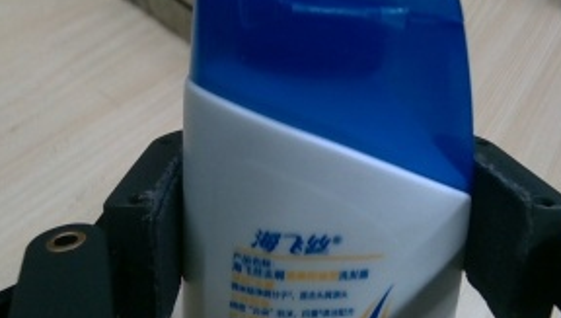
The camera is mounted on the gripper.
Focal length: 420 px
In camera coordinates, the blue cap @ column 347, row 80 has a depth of 6.6 cm.
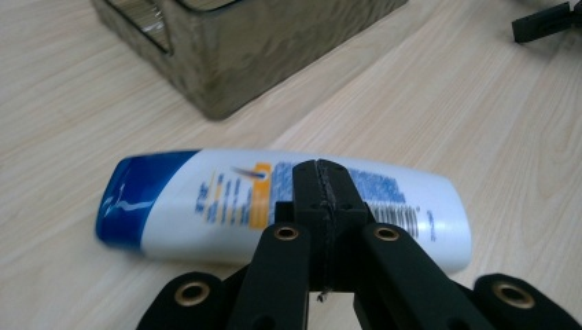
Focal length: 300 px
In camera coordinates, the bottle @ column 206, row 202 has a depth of 13.0 cm.
